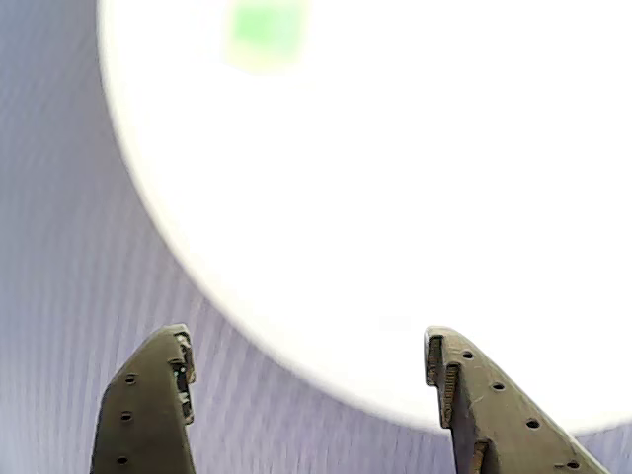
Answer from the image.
(1) Compute the depth of pixel (x=533, y=145) in camera coordinates.
Solution: around 17.7 cm
(2) Estimate depth: the plate at (x=415, y=198).
Solution: around 20.1 cm
(3) Pixel (x=479, y=201) is how far from the camera?
Solution: around 19.2 cm
(4) Verify: pixel (x=577, y=85) has smaller depth from the camera than pixel (x=363, y=131).
Solution: yes
(5) From where this photo was taken, how far away is pixel (x=421, y=71)?
Solution: around 18.5 cm
